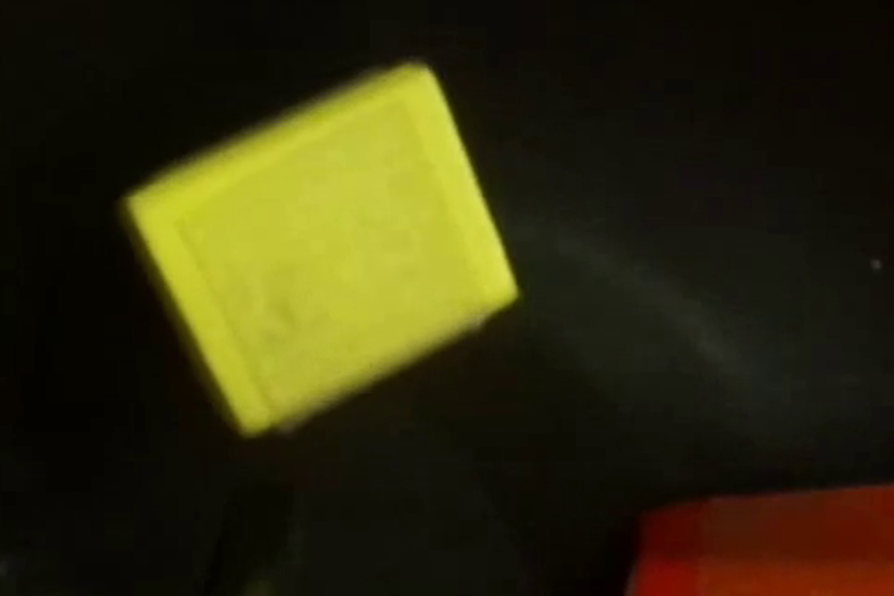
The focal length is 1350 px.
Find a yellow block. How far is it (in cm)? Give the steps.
Position in the image: (319, 240)
Opposite edges: (180, 322), (473, 176)
Span in the image = √((473 - 180)² + (322 - 176)²) = 327 px
Actual span ≈ 3.2 cm
Distance = focal length · actual span / span in the image = 1350 · 3.2 / 327 = 13.2 cm
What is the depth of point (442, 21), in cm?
15.1
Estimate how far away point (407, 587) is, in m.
0.17
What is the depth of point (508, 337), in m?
0.17
